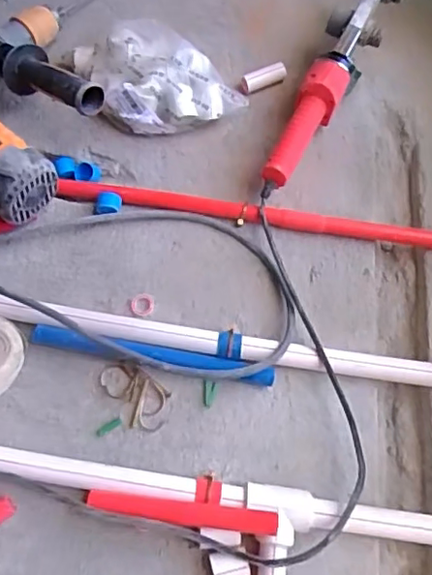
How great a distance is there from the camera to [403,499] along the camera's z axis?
65.9 centimetres

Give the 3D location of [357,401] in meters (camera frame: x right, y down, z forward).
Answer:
(0.150, 0.118, 0.644)

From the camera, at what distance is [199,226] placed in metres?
0.70

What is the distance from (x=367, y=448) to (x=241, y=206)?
29.6 centimetres

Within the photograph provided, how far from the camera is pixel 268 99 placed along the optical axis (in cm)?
76.1

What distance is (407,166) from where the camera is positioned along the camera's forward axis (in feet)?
2.49

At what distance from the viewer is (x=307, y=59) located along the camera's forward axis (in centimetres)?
75.6

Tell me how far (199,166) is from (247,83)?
133 millimetres

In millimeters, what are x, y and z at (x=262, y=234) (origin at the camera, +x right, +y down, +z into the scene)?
(56, -65, 692)

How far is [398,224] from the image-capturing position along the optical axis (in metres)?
0.72

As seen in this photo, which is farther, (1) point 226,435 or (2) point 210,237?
(2) point 210,237

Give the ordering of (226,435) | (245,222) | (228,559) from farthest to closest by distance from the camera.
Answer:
1. (245,222)
2. (226,435)
3. (228,559)

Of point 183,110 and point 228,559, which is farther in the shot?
point 183,110

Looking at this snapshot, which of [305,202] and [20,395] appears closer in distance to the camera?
[20,395]

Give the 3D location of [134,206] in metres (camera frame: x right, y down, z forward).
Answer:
(-0.100, -0.100, 0.698)

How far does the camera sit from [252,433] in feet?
2.08

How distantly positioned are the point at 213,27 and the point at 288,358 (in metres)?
0.50

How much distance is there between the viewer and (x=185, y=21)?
803 millimetres

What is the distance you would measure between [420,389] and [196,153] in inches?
15.15

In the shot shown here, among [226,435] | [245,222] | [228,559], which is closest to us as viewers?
[228,559]

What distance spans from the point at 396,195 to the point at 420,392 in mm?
240

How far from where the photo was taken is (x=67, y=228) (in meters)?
0.68

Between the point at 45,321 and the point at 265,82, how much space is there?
0.42m
